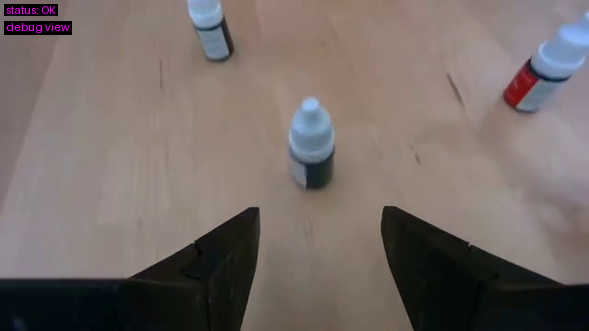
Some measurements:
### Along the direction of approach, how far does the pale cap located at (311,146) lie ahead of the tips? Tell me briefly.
0.4 inches ahead.

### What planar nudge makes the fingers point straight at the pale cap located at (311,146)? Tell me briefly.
The move is 0.2 inches to the left and 1.0 inches up.

